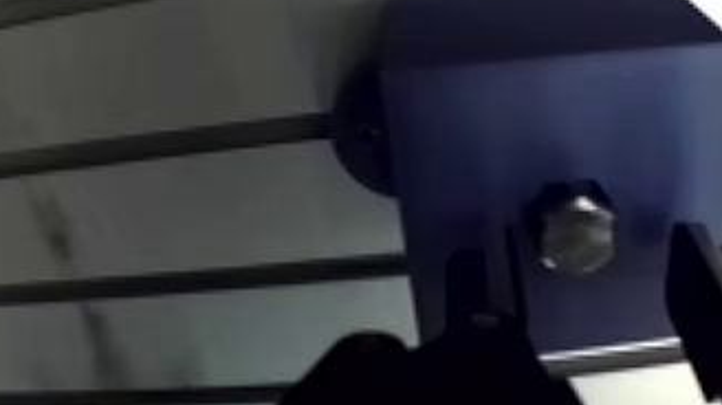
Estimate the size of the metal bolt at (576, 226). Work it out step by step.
True span: about 1.8 cm
Edge pixels: (576, 190), (576, 274)
Apparent span = 274 - 190 = 84 px
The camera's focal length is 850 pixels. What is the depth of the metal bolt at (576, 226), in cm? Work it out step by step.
Depth = focal length * true span / apparent span = 850 * 1.8 / 84 = 18.2 cm
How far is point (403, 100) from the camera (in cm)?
17.2
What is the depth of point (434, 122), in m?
0.174
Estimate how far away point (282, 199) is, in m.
0.260
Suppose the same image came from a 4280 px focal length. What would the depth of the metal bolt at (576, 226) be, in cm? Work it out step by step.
Depth = focal length * true span / apparent span = 4280 * 1.8 / 84 = 91.7 cm
